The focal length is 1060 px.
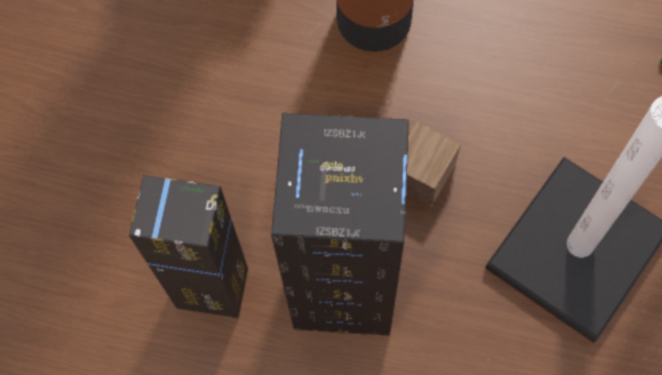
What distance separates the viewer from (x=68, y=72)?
83.6cm

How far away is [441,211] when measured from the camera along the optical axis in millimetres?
791

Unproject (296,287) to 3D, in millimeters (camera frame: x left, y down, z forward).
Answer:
(21, 61, 648)

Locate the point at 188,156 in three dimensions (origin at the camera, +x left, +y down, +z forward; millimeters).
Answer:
(108, -23, 809)

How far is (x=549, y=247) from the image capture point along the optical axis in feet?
2.51

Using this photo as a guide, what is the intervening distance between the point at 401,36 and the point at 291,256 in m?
0.30

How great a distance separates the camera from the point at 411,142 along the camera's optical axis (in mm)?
767

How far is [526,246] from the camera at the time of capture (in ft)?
2.51

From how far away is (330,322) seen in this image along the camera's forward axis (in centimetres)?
73.1

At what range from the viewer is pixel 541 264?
760 mm

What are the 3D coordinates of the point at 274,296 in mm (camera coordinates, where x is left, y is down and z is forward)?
(41, 79, 771)

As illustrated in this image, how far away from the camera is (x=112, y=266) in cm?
78.1

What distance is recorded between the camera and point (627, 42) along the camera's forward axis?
2.741ft
